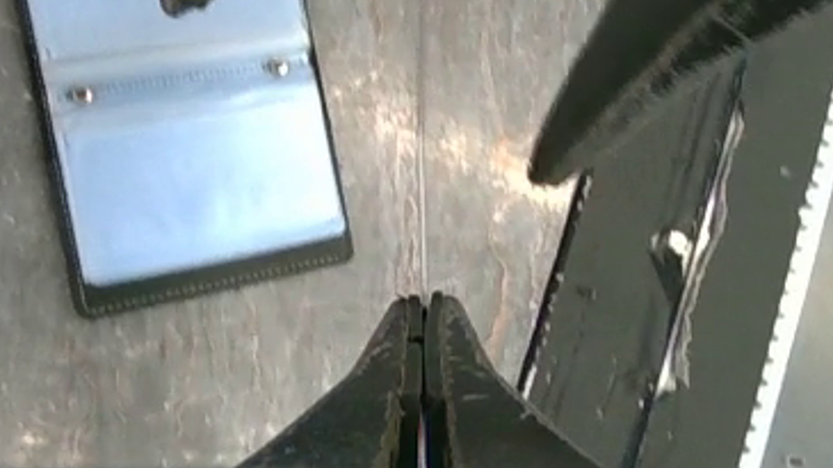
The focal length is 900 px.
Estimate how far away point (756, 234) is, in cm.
41.8
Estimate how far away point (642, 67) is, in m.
0.11
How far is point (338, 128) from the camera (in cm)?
35.7
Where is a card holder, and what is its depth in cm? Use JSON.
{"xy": [185, 131], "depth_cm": 32.9}
